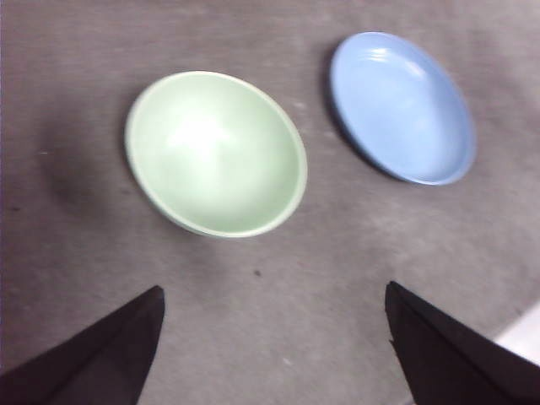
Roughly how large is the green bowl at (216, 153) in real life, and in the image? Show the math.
True size ≈ 14.1 cm
Edges: (126, 154), (305, 154)
Apparent size = 305 - 126 = 179 px
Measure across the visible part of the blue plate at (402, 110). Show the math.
True size ≈ 20.5 cm
Edges: (339, 47), (464, 172)
Apparent size = sqrt((464 - 339)^2 + (172 - 47)^2) = 177 px
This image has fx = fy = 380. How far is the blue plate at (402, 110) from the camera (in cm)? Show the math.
Distance from the camera = focal length * true size / apparent size = 380 * 20.5 / 177 = 44.0 cm
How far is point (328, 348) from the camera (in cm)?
33.0
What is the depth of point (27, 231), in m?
0.266
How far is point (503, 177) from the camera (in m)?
0.519
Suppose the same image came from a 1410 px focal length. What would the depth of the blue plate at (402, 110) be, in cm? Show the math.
Distance from the camera = focal length * true size / apparent size = 1410 * 20.5 / 177 = 163.3 cm
